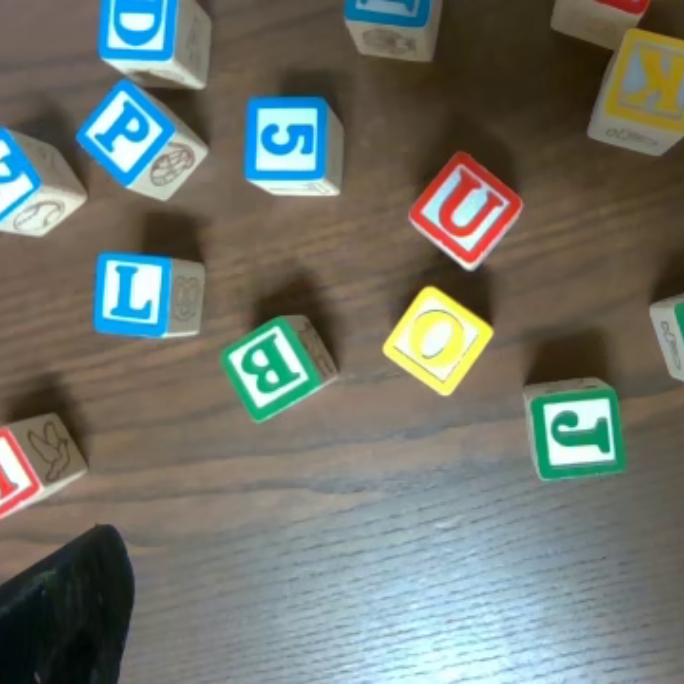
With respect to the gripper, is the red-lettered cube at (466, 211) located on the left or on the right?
right
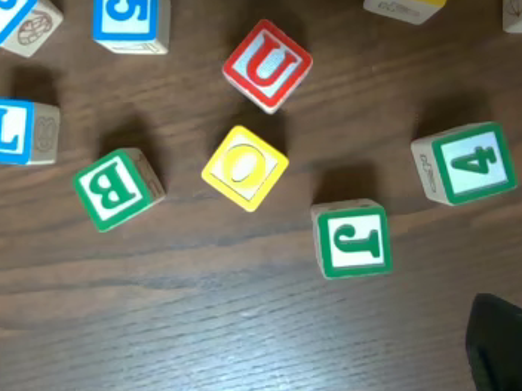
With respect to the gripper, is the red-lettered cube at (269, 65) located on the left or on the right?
right
